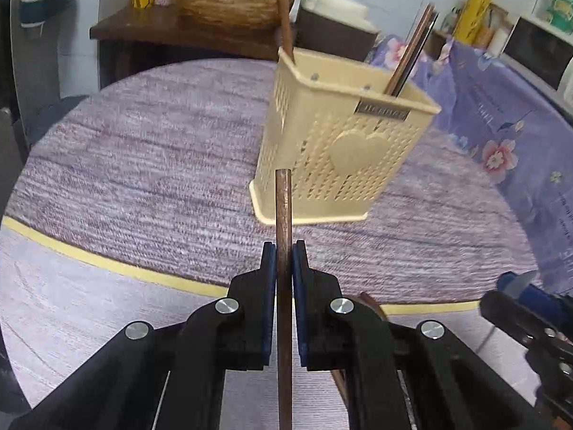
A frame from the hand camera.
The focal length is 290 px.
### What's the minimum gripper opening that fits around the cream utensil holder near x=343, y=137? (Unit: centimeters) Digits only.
13.5

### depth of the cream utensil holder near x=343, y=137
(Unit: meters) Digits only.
0.226

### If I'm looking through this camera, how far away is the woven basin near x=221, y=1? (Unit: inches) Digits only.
26.0

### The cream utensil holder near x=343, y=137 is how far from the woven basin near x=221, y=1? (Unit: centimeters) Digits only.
64.8

